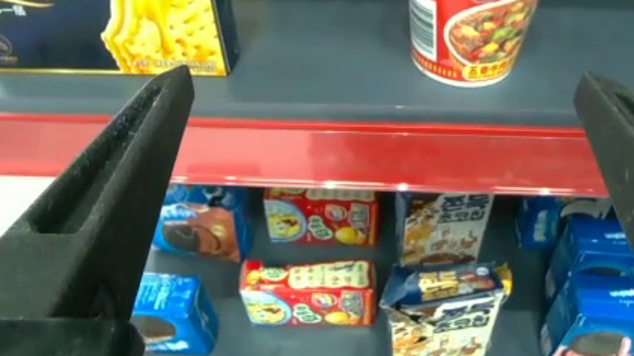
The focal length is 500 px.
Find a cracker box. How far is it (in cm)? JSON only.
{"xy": [309, 294], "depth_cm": 56.2}
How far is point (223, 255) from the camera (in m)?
0.667
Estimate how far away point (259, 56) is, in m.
0.327
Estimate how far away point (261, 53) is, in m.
0.330
